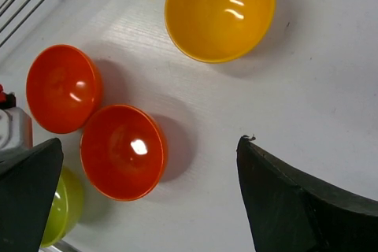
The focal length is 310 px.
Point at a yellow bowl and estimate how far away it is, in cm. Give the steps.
Pixel: (220, 6)
Edge pixels: (165, 7), (275, 7)
Size in the image = 275 - 165 = 110 px
Physical size: about 11.1 cm
Distance from the camera = focal length * physical size / size in the image = 310 * 11.1 / 110 = 31.3 cm
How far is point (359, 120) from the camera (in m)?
0.306
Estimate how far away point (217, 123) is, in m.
0.364
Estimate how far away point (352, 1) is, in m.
0.307
